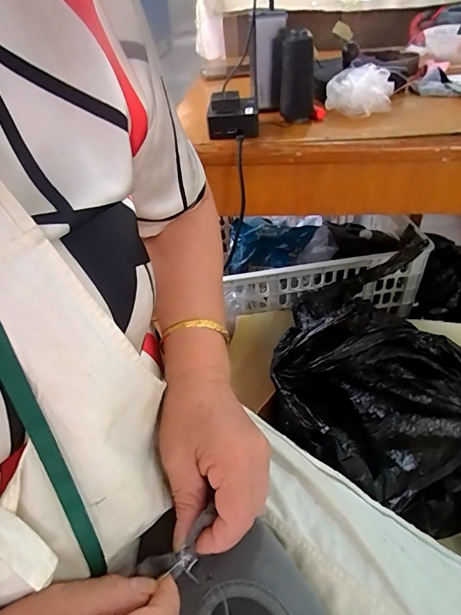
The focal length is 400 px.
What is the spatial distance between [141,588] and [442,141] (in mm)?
579

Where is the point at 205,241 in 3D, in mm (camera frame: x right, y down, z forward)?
(-24, -61, 370)

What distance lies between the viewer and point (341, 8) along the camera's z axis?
95.7 cm

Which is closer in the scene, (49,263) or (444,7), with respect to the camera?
(49,263)

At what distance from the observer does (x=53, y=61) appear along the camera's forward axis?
6.94 inches

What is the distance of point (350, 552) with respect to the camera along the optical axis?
0.285 metres

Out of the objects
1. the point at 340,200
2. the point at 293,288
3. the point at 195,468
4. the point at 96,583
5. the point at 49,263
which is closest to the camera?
the point at 49,263

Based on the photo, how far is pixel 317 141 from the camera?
0.547m

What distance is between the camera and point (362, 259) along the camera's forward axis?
83.2 centimetres

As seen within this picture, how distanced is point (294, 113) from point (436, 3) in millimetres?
655

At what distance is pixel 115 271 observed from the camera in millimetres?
217

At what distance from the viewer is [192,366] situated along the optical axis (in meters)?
0.314

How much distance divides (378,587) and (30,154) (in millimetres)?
330

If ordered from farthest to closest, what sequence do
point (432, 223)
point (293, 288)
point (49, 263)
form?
point (432, 223)
point (293, 288)
point (49, 263)

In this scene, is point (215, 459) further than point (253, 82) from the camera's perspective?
No

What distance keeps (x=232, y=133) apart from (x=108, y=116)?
1.323 ft

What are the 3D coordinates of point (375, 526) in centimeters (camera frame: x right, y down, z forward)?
(10.8, 16.4, 29.9)

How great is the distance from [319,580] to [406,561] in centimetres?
6.2

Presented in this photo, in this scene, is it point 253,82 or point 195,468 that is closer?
point 195,468

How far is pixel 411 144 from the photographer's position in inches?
20.78

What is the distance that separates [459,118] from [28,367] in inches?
27.29

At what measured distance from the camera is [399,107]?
2.160ft

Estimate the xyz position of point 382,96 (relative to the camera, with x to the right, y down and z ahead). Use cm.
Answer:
(22.0, -30.6, 58.0)
